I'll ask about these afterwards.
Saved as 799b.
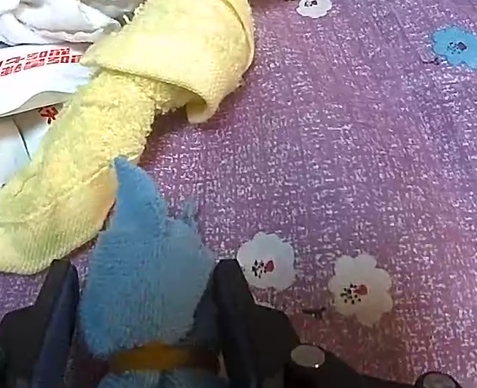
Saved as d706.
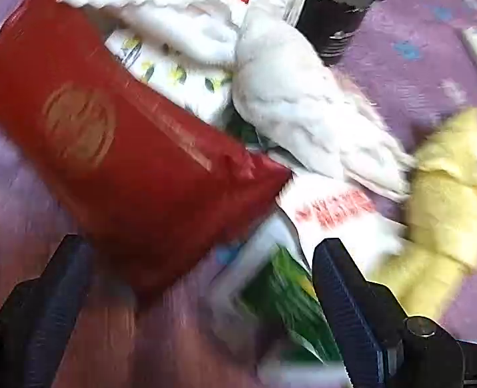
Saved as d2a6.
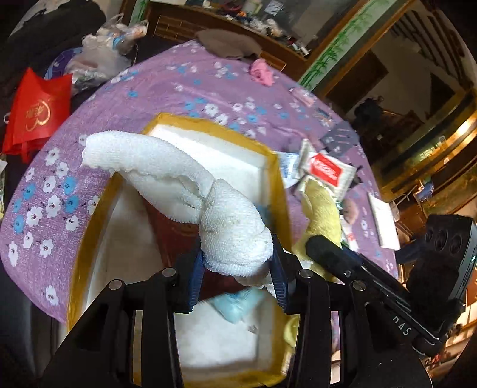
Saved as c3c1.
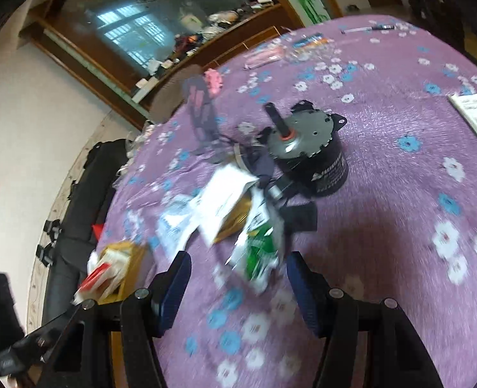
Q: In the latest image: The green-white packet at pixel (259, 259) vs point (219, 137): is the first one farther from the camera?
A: no
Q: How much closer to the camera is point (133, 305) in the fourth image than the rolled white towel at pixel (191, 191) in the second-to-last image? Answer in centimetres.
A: 4 cm
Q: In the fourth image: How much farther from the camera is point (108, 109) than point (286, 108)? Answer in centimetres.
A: approx. 119 cm
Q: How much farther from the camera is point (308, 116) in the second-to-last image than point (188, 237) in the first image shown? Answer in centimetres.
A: 43 cm
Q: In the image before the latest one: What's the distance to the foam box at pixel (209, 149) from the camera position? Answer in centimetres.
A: approx. 26 cm
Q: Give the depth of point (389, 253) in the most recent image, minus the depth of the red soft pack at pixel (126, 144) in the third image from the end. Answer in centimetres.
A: -5 cm
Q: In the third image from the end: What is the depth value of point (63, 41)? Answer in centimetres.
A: approx. 15 cm
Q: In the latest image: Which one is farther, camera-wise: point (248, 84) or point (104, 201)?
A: point (104, 201)
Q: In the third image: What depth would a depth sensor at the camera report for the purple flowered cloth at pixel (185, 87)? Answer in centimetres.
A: approx. 31 cm
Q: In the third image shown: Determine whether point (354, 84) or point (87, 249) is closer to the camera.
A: point (87, 249)
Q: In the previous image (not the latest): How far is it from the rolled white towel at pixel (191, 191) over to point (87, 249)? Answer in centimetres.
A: approx. 11 cm
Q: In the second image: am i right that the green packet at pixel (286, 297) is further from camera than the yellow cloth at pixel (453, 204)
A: no
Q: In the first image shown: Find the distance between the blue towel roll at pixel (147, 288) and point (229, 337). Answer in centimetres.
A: approx. 2 cm
